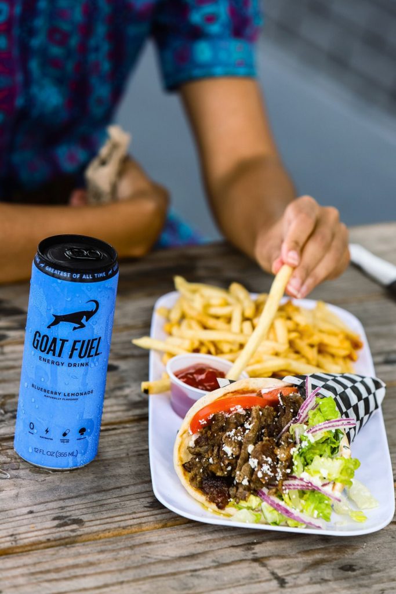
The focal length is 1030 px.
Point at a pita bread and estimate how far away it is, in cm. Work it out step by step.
Position in the image: (188, 436)
Edge pixels: (174, 467), (291, 385)
Size in the image = sqrt((291 - 174)^2 + (467 - 385)^2) = 143 px
Actual size ≈ 9.9 cm
Distance from the camera = focal length * actual size / size in the image = 1030 * 9.9 / 143 = 71.3 cm
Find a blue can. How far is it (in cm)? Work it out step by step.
Position in the image: (65, 351)
Edge pixels: (53, 468), (79, 235)
Size in the image = sqrt((79 - 53)^2 + (468 - 235)^2) = 234 px
Actual size ≈ 15.2 cm
Distance from the camera = focal length * actual size / size in the image = 1030 * 15.2 / 234 = 66.9 cm
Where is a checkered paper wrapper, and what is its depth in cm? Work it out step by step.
Position in the image: (344, 394)
Edge pixels: (219, 377), (380, 404)
Size in the image = sqrt((380 - 219)^2 + (404 - 377)^2) = 163 px
Actual size ≈ 12.0 cm
Distance from the camera = focal length * actual size / size in the image = 1030 * 12.0 / 163 = 75.8 cm
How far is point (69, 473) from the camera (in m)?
0.720
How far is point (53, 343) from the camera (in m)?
0.658
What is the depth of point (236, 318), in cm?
88.3
